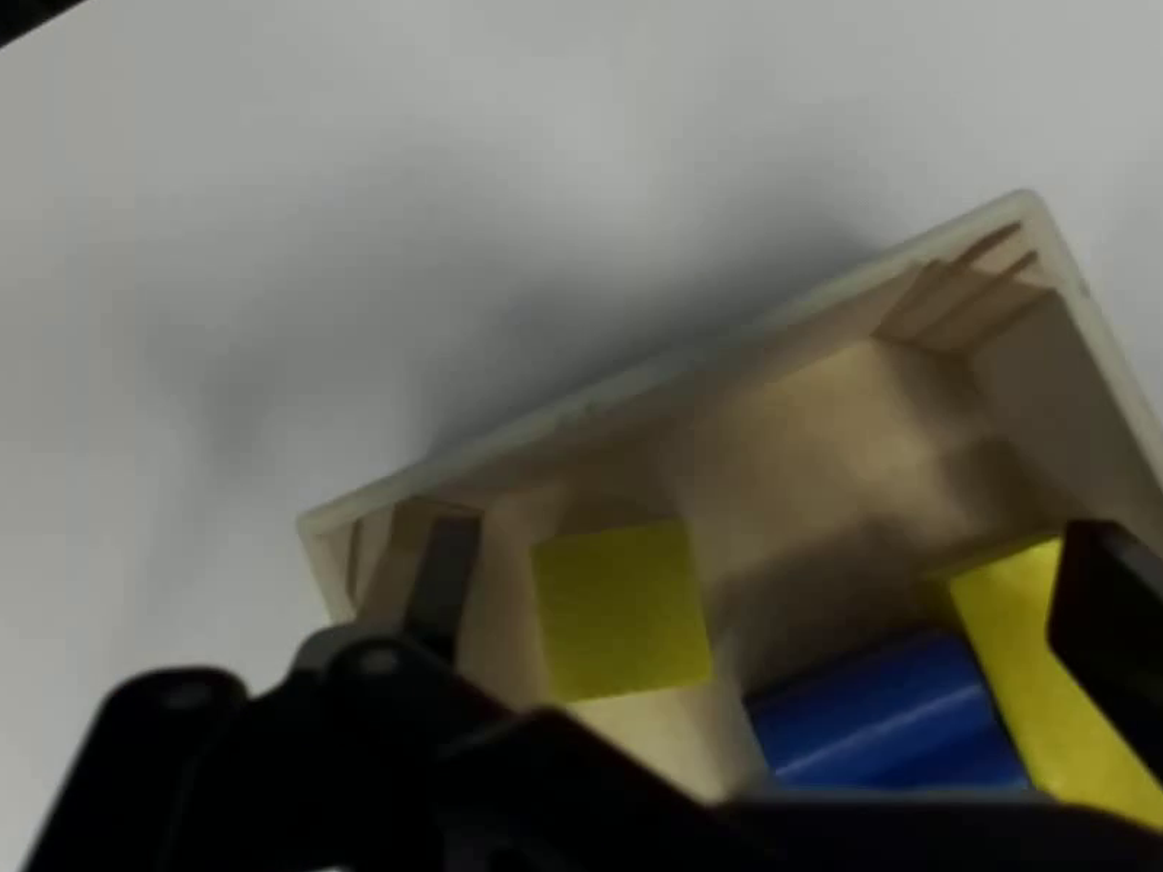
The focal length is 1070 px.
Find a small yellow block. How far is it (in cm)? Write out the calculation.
Position in the image: (616, 577)
Opposite edges: (540, 623), (698, 599)
Size in the image = sqrt((698 - 540)^2 + (623 - 599)^2) = 160 px
Real size ≈ 3.0 cm
Depth = focal length * real size / size in the image = 1070 * 3.0 / 160 = 20.1 cm
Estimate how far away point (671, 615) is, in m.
0.199
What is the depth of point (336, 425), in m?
0.245
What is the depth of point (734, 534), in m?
0.227
